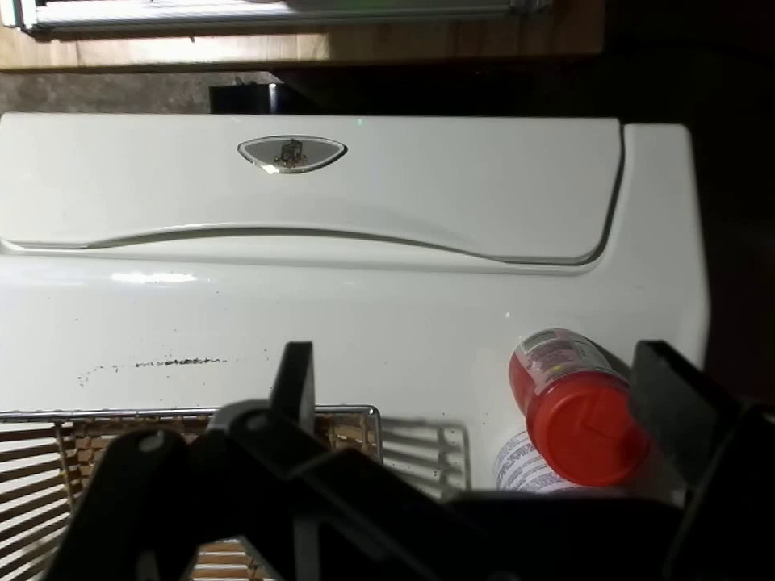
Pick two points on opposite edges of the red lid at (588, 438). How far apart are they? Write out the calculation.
Actual size ≈ 7.2 cm
Edge pixels: (562, 379), (610, 485)
Size in pixels = √((610 - 562)² + (485 - 379)²) = 116 px
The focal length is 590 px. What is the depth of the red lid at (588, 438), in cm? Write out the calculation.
Depth = focal length · actual size / size in pixels = 590 · 7.2 / 116 = 36.6 cm
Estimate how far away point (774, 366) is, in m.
1.256
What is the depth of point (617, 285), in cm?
48.5
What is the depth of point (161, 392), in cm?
53.9
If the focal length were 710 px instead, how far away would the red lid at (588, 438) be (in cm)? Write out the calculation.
Depth = focal length · actual size / size in pixels = 710 · 7.2 / 116 = 44.1 cm
